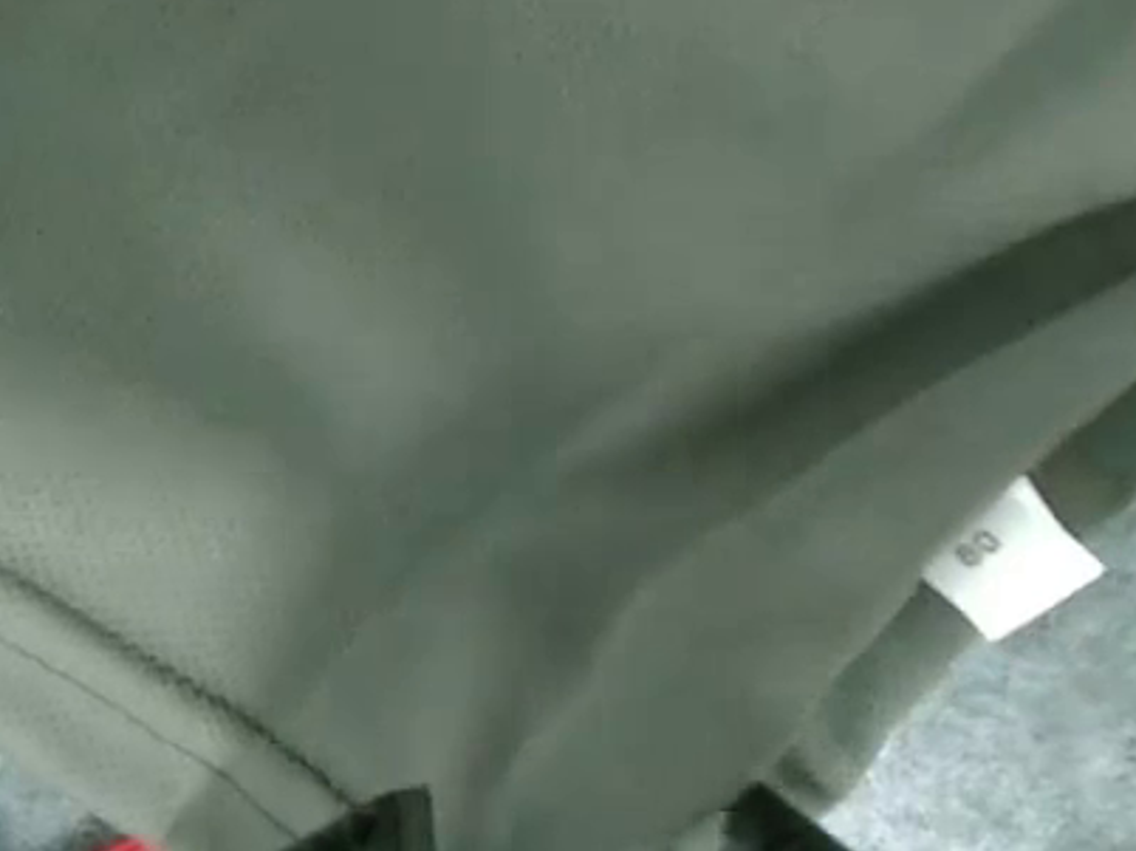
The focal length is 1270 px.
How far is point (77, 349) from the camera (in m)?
0.140
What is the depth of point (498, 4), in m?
0.131
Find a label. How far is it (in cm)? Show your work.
Location: (998, 564)
Opposite edges: (962, 611), (1061, 526)
Span in pixels = √((1061 - 962)² + (611 - 526)²) = 130 px
Actual span ≈ 1.6 cm
Distance = focal length × actual span / span in pixels = 1270 × 1.6 / 130 = 15.6 cm
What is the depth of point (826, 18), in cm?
13.5
